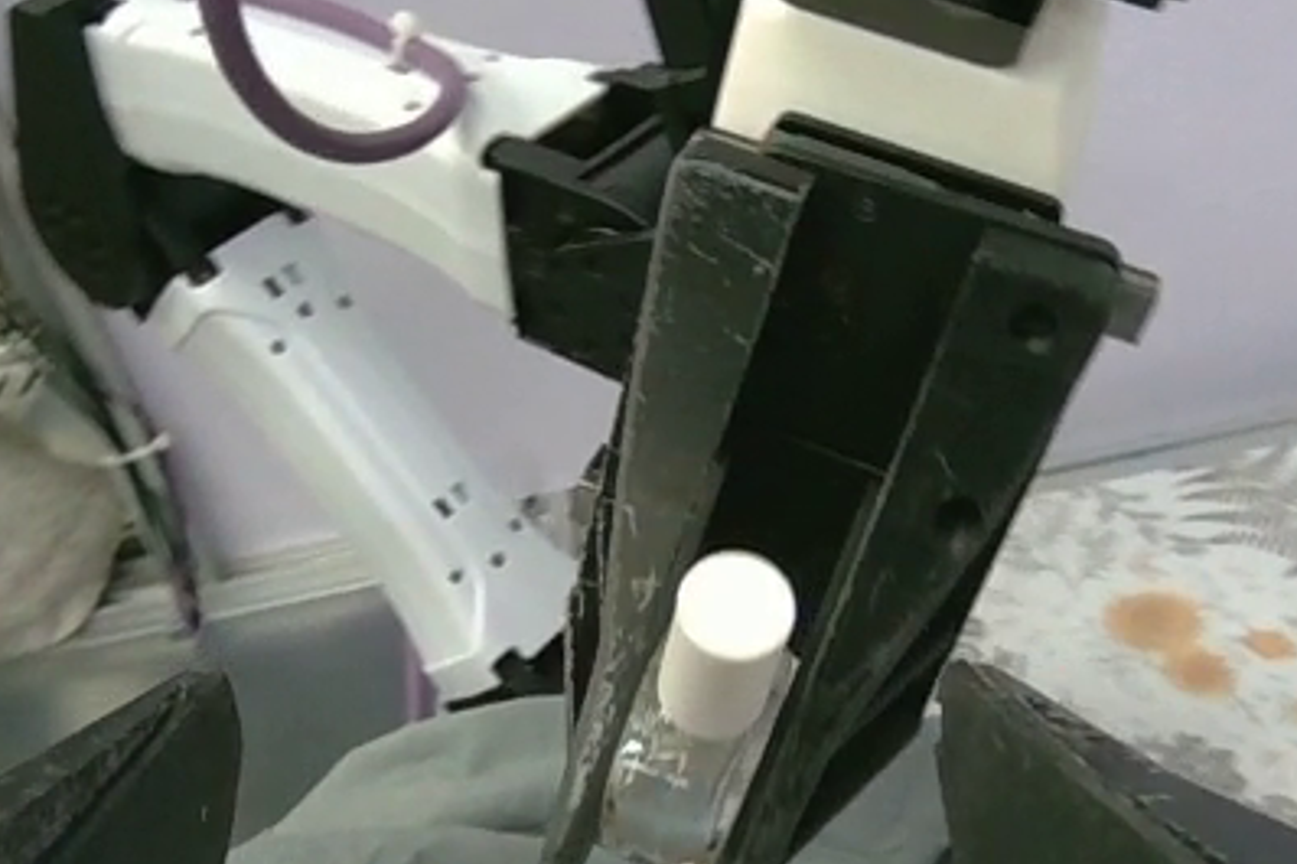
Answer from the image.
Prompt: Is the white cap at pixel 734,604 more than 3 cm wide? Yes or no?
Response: No

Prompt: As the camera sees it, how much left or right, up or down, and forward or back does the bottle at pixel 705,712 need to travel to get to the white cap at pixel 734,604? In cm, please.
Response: 0.3 cm right, then 1.5 cm up, then 1.1 cm back

